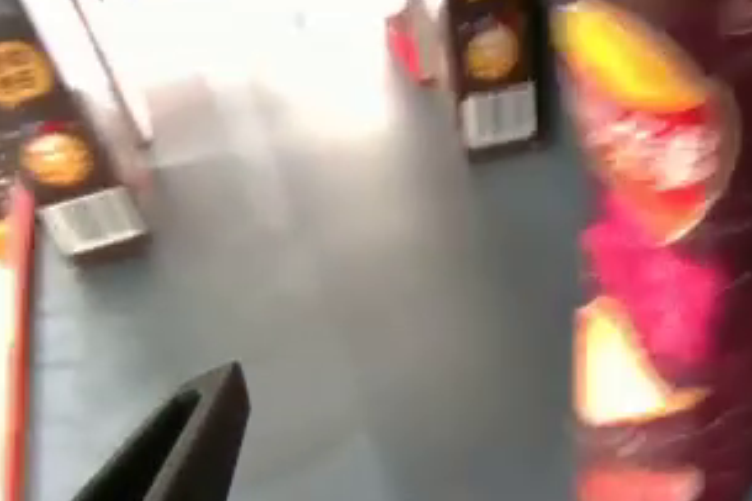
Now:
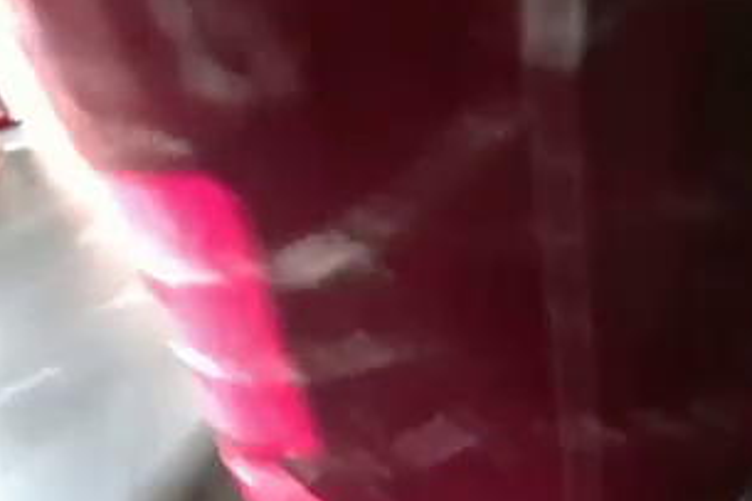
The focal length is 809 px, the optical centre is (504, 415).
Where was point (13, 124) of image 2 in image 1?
[146, 143]
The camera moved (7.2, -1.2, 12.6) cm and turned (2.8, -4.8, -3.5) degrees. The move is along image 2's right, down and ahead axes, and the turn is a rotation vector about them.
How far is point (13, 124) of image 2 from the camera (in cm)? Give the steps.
Same point in image 1: (146, 143)
Lens distortion: small
Without the rotation = (146, 143) rotated by (-2.8, 4.8, 3.5) degrees = (244, 176)
Parallax in x = 244 - 13 = 231 px
Pixels from centre = 244 - 504 = -260 px
Depth = (focal length × move right - pixels from centre × move ahead) / parallax = (809 × 7.2 - (-260) × 12.6) / 231 = (5824.8 - (-3276)) / 231 = 9100.8 / 231 = 39.4 cm
